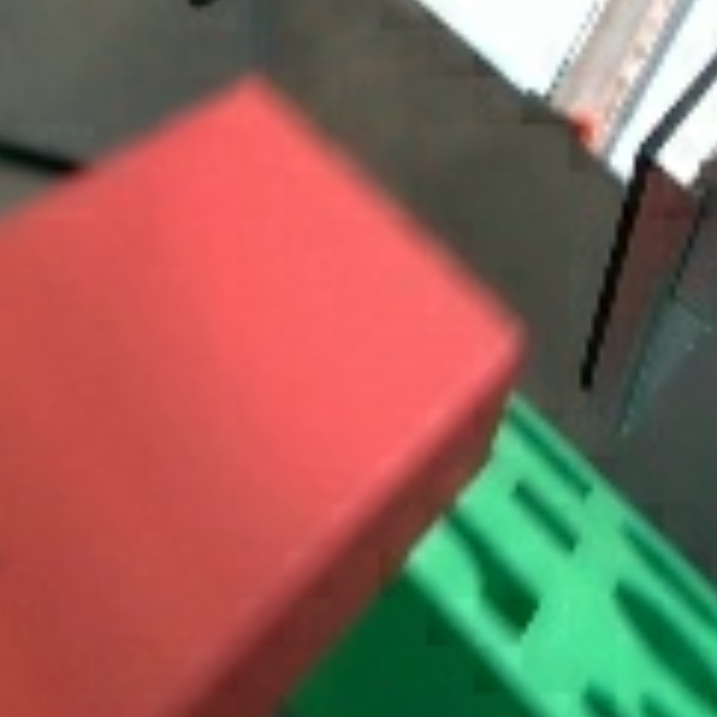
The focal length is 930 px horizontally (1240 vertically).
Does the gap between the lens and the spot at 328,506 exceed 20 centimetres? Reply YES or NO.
NO.
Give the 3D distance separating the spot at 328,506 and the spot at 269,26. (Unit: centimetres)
54.1 centimetres.
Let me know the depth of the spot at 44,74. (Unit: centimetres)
42.3 centimetres.
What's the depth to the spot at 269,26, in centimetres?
62.5 centimetres.
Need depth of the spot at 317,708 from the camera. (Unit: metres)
0.251 metres.
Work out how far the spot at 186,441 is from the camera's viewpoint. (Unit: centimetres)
12.0 centimetres.
